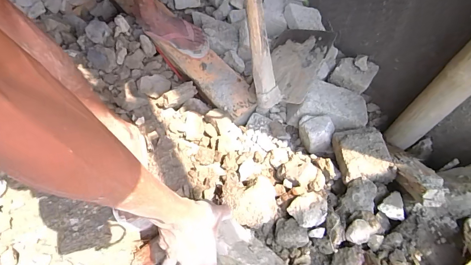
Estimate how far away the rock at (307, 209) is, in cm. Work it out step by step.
Edge pixels: (286, 209), (327, 209)
True size ≈ 8.3 cm
Apparent size = 327 - 286 = 41 px
Focal length ≈ 290 px
Distance from the camera = focal length * true size / apparent size = 290 * 8.3 / 41 = 58.7 cm
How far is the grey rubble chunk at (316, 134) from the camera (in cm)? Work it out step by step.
Edge pixels: (316, 116), (316, 154)
True size ≈ 10.1 cm
Apparent size = 154 - 116 = 38 px
Distance from the camera = focal length * true size / apparent size = 290 * 10.1 / 38 = 77.1 cm
